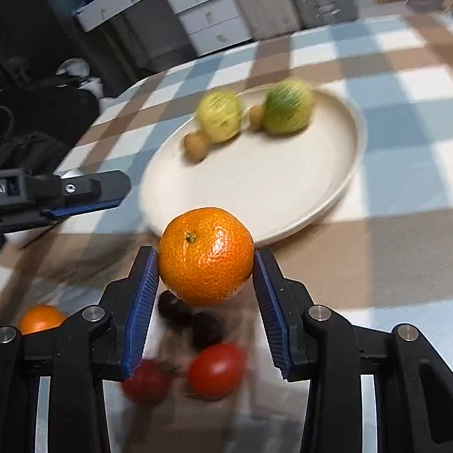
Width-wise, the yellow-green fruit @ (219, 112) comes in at 0.043 m.
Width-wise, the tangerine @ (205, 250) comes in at 0.038 m.
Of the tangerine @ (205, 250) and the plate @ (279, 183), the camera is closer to the tangerine.
